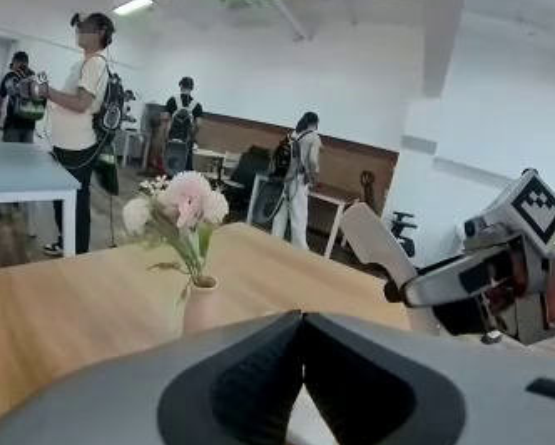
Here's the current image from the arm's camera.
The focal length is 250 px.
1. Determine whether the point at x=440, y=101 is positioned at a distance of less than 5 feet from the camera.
no
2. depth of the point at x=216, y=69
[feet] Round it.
13
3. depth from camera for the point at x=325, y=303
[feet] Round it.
2
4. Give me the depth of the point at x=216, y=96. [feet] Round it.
13
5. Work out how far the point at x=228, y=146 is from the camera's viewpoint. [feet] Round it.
13
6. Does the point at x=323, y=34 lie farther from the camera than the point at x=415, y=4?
yes
